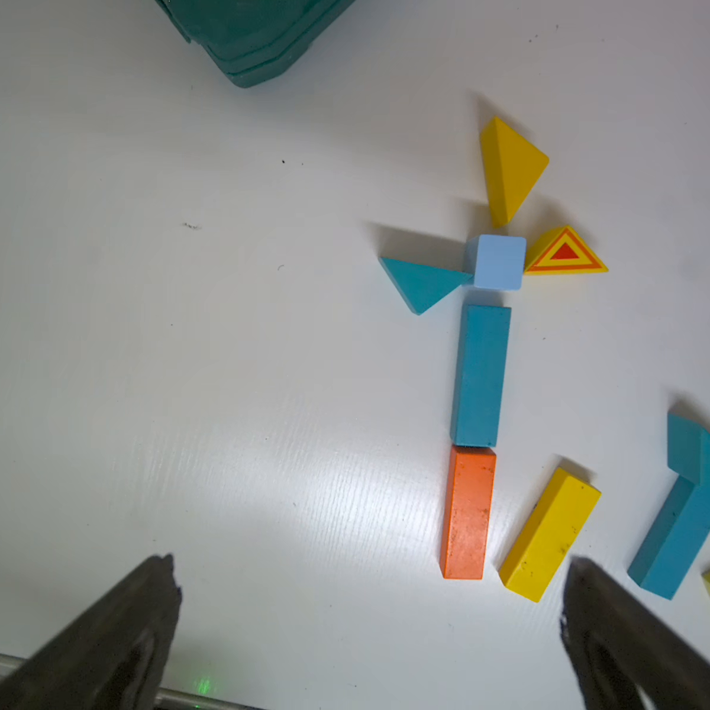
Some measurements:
**Is the yellow bar at [566, 504] to the gripper's left or to its right?**
Right

**Fingertips to the orange bar at [471, 462]: how far (cm)?**
19.2 centimetres

**Robot, how far forward along the tool axis is the yellow bar at [566, 504] from your fingertips (cm)?**
14.4 centimetres

